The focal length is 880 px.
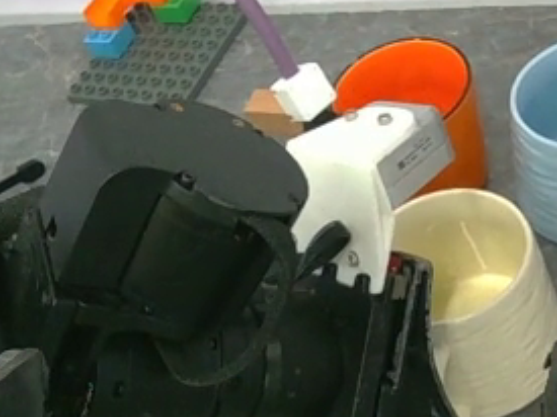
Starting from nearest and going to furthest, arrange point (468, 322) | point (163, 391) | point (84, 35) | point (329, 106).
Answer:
1. point (163, 391)
2. point (329, 106)
3. point (468, 322)
4. point (84, 35)

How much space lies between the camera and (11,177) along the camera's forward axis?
2.365 feet

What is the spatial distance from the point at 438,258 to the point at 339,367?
156 mm

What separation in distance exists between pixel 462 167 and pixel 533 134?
7.2 cm

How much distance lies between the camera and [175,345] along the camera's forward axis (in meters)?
0.270

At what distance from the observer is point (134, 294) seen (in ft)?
0.824

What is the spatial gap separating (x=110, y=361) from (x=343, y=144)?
4.78 inches

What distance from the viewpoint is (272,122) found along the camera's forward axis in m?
0.655

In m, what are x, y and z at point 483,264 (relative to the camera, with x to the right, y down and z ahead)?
(0.111, 0.031, 0.472)

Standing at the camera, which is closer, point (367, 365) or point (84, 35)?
point (367, 365)

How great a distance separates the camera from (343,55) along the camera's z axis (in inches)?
27.86

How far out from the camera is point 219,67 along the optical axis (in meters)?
0.751

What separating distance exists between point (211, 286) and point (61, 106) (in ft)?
1.887

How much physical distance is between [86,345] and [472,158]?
33.9 cm

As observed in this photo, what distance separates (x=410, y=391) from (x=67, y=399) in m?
0.151

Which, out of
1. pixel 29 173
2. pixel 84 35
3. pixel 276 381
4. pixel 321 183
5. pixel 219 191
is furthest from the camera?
pixel 84 35

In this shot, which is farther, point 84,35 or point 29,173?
point 84,35

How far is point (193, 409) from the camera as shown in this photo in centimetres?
29.7

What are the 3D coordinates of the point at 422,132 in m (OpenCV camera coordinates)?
(0.055, -0.029, 0.336)

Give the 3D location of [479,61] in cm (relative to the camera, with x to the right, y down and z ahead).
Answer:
(14.9, -10.8, 65.1)

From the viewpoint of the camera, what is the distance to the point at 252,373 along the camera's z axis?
0.307m

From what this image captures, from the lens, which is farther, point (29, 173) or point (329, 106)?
point (29, 173)

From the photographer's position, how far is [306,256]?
1.122 ft
